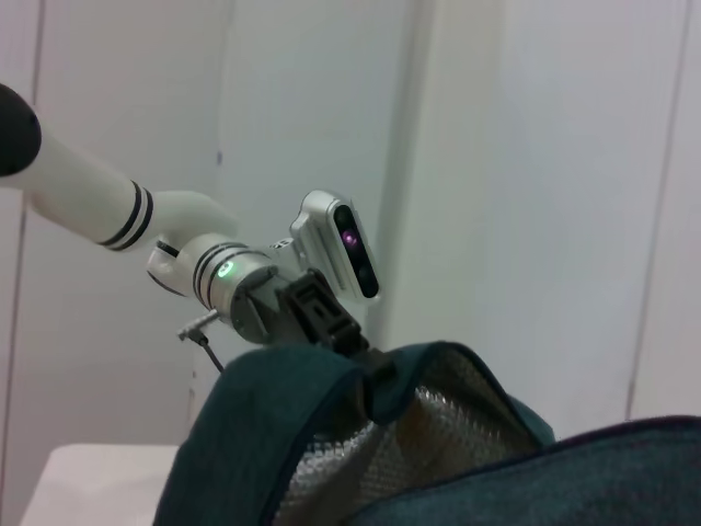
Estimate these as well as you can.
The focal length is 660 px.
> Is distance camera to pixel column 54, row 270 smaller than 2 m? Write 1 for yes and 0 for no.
1
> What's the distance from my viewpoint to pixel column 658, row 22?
0.62 m
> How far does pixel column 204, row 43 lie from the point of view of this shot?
1.37 m
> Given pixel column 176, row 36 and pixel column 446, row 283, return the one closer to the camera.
Pixel column 446, row 283
